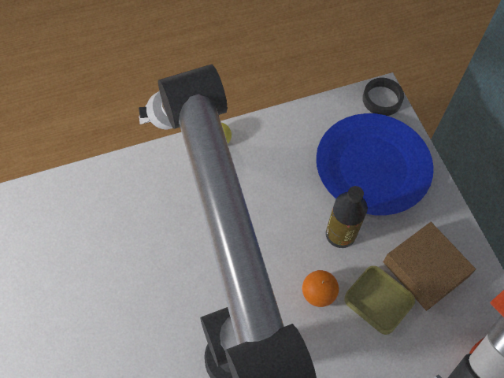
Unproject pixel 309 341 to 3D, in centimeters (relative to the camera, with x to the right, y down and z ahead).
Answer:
(11.3, 30.2, 133.5)

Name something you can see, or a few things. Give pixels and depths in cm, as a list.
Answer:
- bottle (346, 217): 130.9 cm
- tray (379, 299): 137.7 cm

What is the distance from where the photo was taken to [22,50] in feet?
8.279

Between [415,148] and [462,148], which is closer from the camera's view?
[415,148]

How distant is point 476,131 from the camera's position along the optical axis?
6.029 ft

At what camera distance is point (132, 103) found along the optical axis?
2.427 metres

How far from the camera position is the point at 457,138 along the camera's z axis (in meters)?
1.946

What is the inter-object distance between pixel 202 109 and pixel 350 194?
0.349m

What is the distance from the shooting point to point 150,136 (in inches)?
93.09

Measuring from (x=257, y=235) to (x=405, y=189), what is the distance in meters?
0.345

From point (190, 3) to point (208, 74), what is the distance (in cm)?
163.3

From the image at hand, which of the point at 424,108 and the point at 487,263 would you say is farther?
the point at 424,108

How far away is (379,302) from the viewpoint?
1374 millimetres

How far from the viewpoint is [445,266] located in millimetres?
1368

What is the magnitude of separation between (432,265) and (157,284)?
22.13 inches

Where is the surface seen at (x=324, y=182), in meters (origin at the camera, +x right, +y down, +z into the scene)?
(0.160, -0.015, 1.479)

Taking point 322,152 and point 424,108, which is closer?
point 322,152

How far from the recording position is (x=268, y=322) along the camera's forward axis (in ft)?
2.920
